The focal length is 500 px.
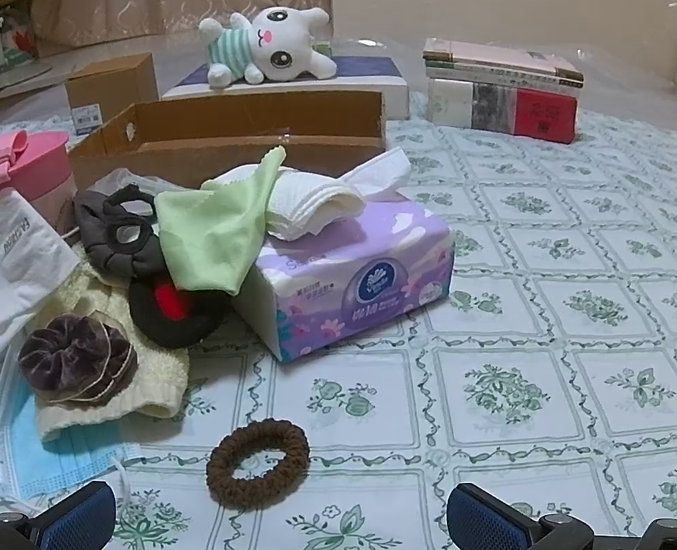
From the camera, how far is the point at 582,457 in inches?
9.86

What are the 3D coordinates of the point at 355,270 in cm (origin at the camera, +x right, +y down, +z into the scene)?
(1.0, -0.3, 30.0)

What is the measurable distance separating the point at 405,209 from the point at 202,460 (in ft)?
0.663

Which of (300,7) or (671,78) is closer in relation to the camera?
(671,78)

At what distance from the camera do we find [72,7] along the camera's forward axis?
1929mm

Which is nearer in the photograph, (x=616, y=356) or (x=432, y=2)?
(x=616, y=356)

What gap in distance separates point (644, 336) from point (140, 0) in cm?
234.9

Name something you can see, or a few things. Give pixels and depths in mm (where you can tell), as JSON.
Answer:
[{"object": "counter", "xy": [625, 316], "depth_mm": 355}, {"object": "brown hair tie", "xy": [259, 464]}]

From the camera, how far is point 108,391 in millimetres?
256

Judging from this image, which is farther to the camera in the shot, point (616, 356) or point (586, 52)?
point (586, 52)

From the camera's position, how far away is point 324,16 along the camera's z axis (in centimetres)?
71.3

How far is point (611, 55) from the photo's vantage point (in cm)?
144.4

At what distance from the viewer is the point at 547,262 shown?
1.358ft

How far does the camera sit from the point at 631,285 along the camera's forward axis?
392 mm

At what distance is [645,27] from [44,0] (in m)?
2.453

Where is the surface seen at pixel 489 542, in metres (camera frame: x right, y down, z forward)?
(0.036, 0.059, 0.102)

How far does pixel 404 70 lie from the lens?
1.031m

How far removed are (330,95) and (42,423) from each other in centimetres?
51.6
